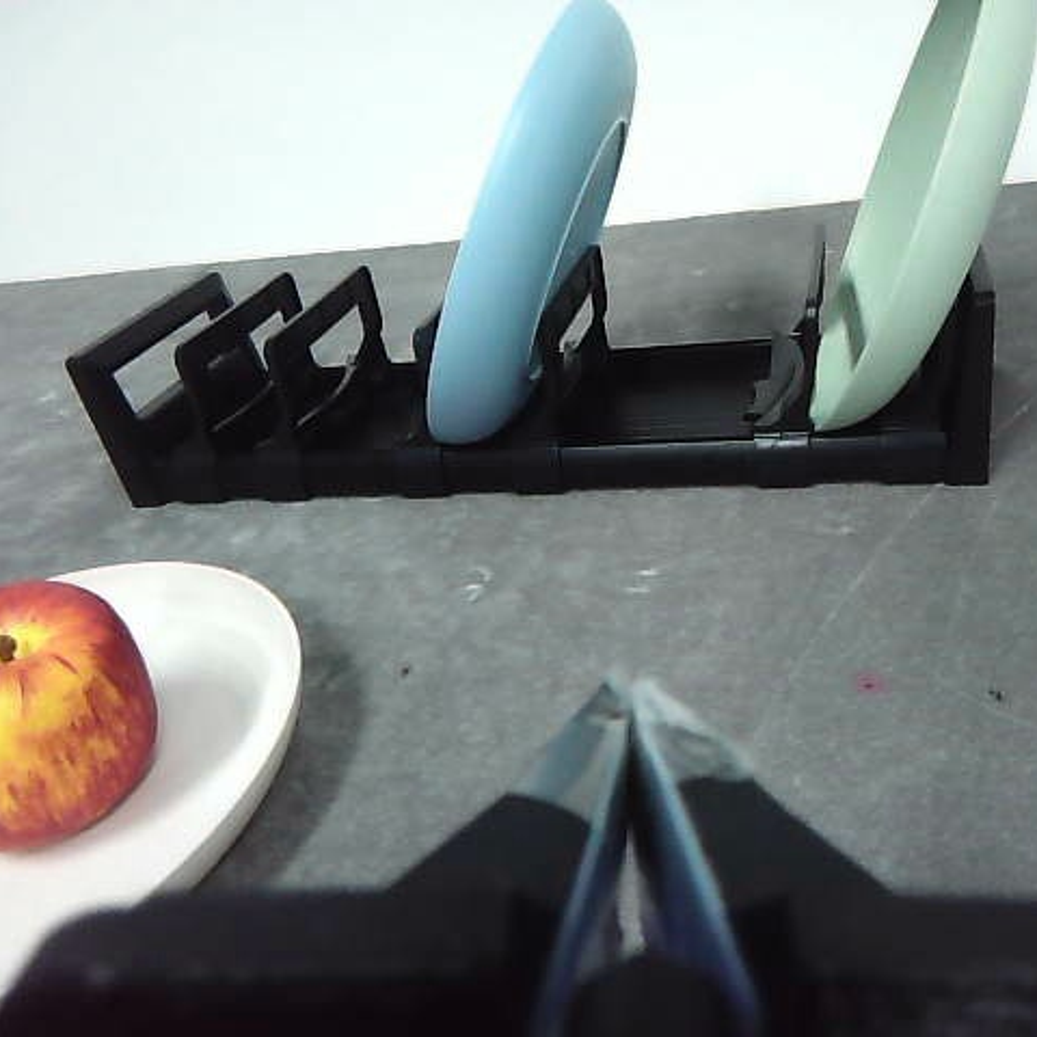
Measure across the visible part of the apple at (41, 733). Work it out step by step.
Real size ≈ 7.7 cm
Edge pixels: (41, 582), (41, 845)
Size in pixels = 845 − 582 = 263 px
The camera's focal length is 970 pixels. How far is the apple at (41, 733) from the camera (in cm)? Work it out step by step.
Depth = focal length × real size ÷ size in pixels = 970 × 7.7 ÷ 263 = 28.4 cm
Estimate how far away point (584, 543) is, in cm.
39.5
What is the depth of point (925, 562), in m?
0.351
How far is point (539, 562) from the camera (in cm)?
38.9
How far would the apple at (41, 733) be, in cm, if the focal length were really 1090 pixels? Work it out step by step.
Depth = focal length × real size ÷ size in pixels = 1090 × 7.7 ÷ 263 = 31.9 cm
